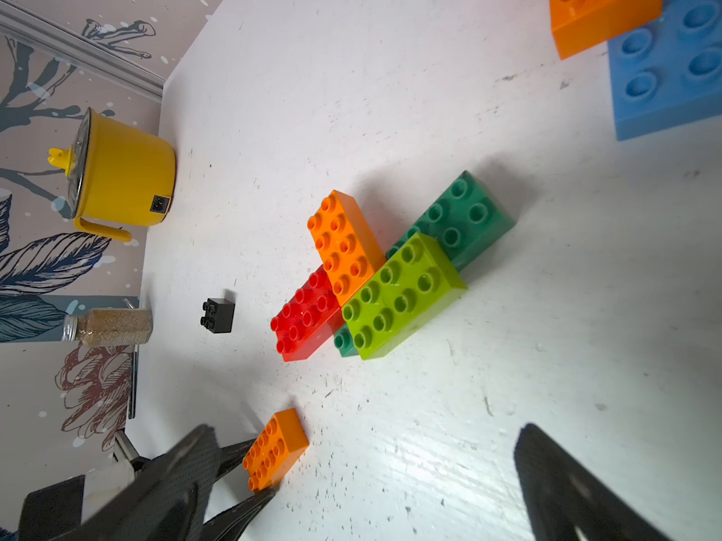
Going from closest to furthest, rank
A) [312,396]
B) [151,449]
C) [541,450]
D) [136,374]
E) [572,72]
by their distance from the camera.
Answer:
[541,450] < [572,72] < [312,396] < [151,449] < [136,374]

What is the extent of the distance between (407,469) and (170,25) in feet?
2.524

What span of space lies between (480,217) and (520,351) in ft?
0.209

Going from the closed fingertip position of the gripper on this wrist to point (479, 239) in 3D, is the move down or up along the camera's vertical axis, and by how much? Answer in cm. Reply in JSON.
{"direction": "up", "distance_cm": 6.4}

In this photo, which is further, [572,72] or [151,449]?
[151,449]

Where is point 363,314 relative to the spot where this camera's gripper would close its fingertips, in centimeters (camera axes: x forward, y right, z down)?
(7.0, -0.1, -2.8)

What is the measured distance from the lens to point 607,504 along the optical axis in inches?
2.50

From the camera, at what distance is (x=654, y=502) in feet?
0.368

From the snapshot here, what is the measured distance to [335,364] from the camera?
0.232 metres

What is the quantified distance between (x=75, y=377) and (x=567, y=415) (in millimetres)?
838

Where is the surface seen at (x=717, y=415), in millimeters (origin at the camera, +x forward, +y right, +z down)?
(103, 124, 47)

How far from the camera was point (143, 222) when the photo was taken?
56.1 centimetres

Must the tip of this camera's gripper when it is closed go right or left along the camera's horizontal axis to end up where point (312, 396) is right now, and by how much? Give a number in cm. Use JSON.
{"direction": "left", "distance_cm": 4.1}

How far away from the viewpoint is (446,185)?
0.182 metres

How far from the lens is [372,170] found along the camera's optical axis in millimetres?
224

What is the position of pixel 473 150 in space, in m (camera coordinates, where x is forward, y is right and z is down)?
(0.172, 0.064, -0.064)

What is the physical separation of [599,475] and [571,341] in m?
0.050

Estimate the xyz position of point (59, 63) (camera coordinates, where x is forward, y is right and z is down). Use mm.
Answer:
(612, -603, -387)

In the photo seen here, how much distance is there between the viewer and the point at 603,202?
0.130 metres

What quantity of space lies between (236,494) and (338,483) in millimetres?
160

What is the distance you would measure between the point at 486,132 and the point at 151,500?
0.195 metres

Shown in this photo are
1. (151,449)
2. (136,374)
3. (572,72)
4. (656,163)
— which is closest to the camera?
(656,163)

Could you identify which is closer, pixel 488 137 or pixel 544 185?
pixel 544 185

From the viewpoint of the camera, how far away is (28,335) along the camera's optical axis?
1.896ft

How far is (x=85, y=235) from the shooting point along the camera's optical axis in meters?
0.636

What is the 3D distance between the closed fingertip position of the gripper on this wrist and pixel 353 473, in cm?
14.2

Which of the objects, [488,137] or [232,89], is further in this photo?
[232,89]
